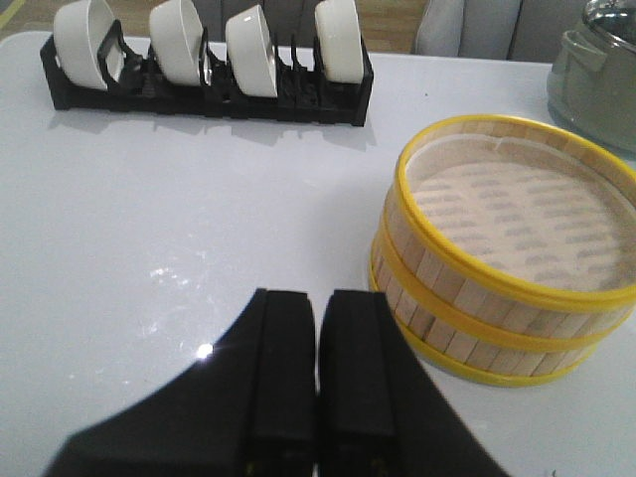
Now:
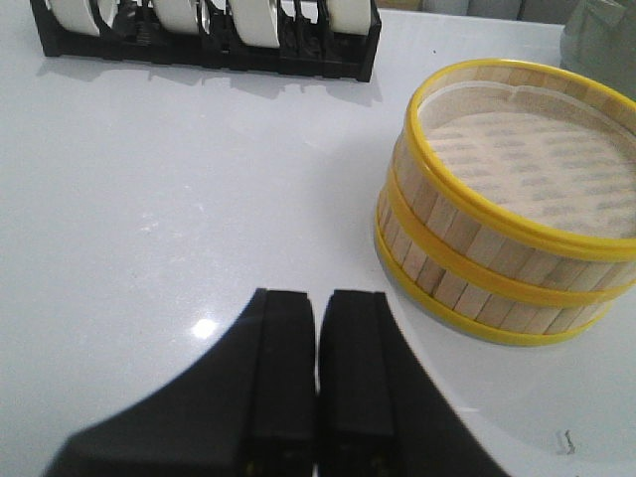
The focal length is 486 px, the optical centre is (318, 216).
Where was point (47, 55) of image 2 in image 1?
[57, 108]
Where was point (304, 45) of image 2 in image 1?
[301, 93]
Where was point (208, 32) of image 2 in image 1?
[209, 83]
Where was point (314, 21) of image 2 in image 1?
[311, 69]
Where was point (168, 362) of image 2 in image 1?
hidden
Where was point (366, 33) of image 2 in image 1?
[359, 82]
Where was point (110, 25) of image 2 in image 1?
[117, 79]
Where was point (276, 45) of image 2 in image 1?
[274, 95]
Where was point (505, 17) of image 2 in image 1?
[495, 56]
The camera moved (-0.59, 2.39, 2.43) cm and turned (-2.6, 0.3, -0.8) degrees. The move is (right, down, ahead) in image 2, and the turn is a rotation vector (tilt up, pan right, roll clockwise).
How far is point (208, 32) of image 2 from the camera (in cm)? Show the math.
In image 1: (209, 83)
Lens distortion: small
With the camera's turn undone = (209, 83) rotated by (2.6, -0.3, 0.8) degrees = (207, 57)
Shift in y = 57 − 32 = 25 px
Pixels from centre = 57 − 216 = -159 px
Depth = (focal length × move down − pixels from centre × move ahead) ÷ shift = (486 × 2.39 − (-159) × 2.43) ÷ 25 = (1161.54 − (-386.37)) ÷ 25 = 1547.91 ÷ 25 = 61.9 cm
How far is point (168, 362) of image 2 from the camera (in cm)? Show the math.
In image 1: hidden, so can't triangulate
Depth by eye ≈ 34.6 cm
